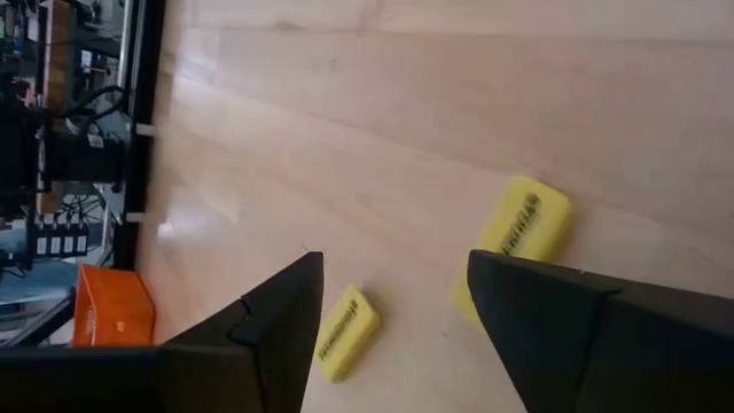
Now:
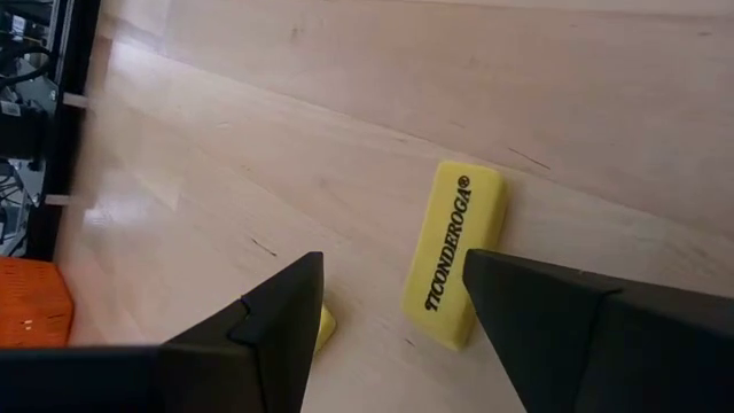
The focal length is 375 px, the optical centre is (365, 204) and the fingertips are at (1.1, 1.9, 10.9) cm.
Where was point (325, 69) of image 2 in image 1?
[360, 97]
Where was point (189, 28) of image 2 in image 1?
[239, 63]
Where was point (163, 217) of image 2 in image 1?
[226, 229]
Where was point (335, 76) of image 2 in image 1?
[370, 103]
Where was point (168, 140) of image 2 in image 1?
[226, 162]
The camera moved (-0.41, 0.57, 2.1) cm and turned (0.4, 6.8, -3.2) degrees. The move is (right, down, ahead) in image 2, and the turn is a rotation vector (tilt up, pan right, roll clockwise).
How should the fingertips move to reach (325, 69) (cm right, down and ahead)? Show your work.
In image 1: (360, 97)
Lens distortion: small
With the camera's turn undone = (360, 97) rotated by (-0.4, -6.8, 3.2) degrees = (321, 98)
Parallax in y = 98 − 69 = 29 px
Pixels from centre = 98 − 204 = -106 px
Depth = (focal length × move down − pixels from centre × move ahead) ÷ parallax = (375 × 0.57 − (-106) × 2.1) ÷ 29 = (213.75 − (-222.6)) ÷ 29 = 436.35 ÷ 29 = 15.0 cm
Right of the camera = (x − centre x) × depth ÷ focal length = (325 − 365) × 15.0 ÷ 375 = -1.6 cm
Down from the camera = (y − centre y) × depth ÷ focal length = (69 − 204) × 15.0 ÷ 375 = -5.4 cm
From the fingertips = (right, down, depth) − fingertips = (-1.6, -5.4, 15.0) − (1.1, 1.9, 10.9) = (-2.7, -7.3, 4.1) cm
Would closing now pinch that exact spot? no
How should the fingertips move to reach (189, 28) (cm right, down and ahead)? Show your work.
In image 1: (239, 63)
Lens distortion: small
With the camera's turn undone = (239, 63) rotated by (-0.4, -6.8, 3.2) degrees = (196, 51)
Parallax in y = 51 − 28 = 23 px
Pixels from centre = 51 − 204 = -153 px
Depth = (focal length × move down − pixels from centre × move ahead) ÷ parallax = (375 × 0.57 − (-153) × 2.1) ÷ 23 = (213.75 − (-321.3)) ÷ 23 = 535.05 ÷ 23 = 23.3 cm
Right of the camera ≈ -11.0 cm
Down from the camera ≈ -11.1 cm
From the fingertips = (right, down, depth) − fingertips = (-11.0, -11.1, 23.3) − (1.1, 1.9, 10.9) = (-12.1, -13.0, 12.4) cm
Would closing now pinch that exact spot? no
